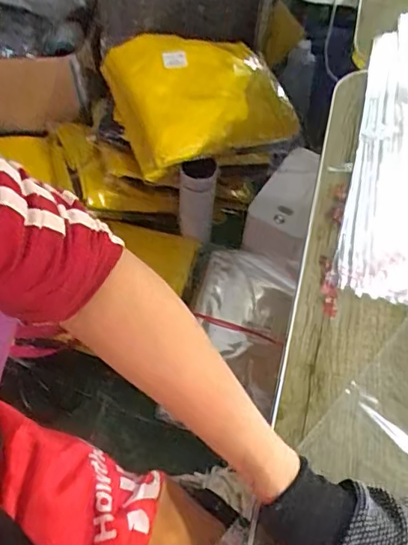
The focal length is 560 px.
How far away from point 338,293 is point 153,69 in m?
0.536

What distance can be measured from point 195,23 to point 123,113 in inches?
11.44

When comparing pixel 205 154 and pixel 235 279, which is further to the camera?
pixel 235 279

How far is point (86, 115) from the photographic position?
1105 millimetres

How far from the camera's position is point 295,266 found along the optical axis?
3.298 feet

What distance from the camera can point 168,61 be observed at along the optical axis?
2.884 ft

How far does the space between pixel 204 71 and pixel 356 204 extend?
37.4cm

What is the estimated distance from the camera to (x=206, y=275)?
102.1 centimetres

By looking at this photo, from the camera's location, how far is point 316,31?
1091mm

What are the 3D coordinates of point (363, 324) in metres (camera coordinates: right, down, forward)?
(0.148, 0.048, 0.515)

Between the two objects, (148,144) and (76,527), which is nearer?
(76,527)

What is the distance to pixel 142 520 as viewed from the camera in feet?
1.480

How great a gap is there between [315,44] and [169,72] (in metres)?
0.390

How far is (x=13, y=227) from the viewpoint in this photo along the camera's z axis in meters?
0.308

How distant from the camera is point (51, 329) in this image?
888 mm

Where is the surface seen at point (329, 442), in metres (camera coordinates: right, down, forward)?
(0.102, 0.139, 0.449)

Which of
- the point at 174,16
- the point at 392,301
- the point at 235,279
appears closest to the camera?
the point at 392,301

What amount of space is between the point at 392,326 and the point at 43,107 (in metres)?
0.831

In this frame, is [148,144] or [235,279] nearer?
[148,144]

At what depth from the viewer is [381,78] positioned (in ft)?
3.061

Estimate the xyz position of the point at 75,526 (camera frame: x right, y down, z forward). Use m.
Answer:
(-0.103, 0.204, 0.439)

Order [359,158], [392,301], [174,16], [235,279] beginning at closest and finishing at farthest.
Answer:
1. [392,301]
2. [359,158]
3. [235,279]
4. [174,16]

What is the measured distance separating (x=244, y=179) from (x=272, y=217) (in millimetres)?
104
